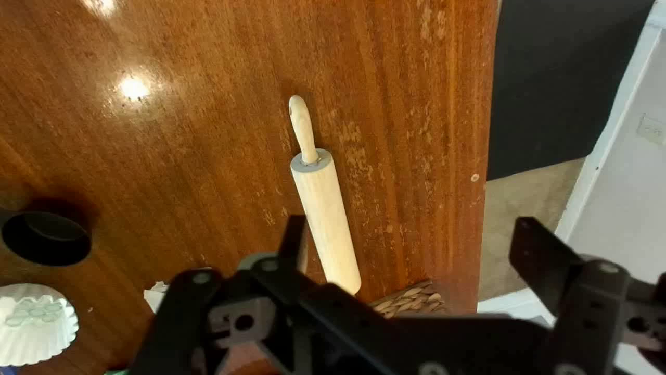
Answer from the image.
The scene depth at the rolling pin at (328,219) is 0.54 m.
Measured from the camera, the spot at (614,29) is 1.45 m away.
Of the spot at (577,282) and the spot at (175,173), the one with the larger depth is the spot at (175,173).
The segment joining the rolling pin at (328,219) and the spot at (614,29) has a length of 1.55 m.
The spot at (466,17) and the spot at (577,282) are 0.46 m apart.
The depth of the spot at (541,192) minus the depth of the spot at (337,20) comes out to 1.49 m.
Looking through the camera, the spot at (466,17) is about 0.48 m away.
